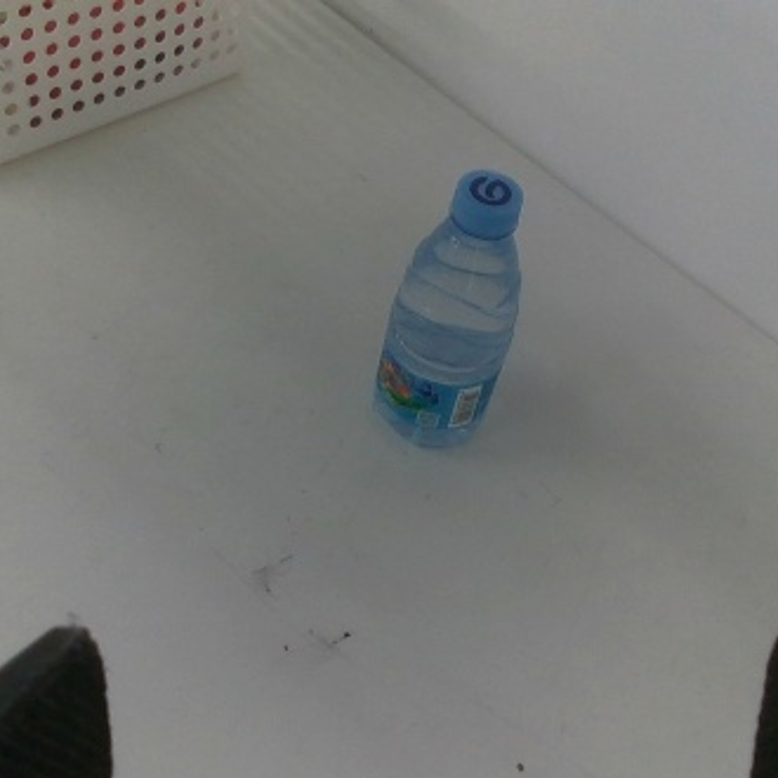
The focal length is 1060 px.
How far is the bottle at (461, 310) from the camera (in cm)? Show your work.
Real span ≈ 5.9 cm
Opposite edges: (398, 289), (512, 327)
Apparent span = √((512 - 398)² + (327 - 289)²) = 120 px
Depth = focal length × real span / apparent span = 1060 × 5.9 / 120 = 52.1 cm
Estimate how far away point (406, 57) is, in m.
0.817
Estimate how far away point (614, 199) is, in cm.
73.4
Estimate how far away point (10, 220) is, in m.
0.652
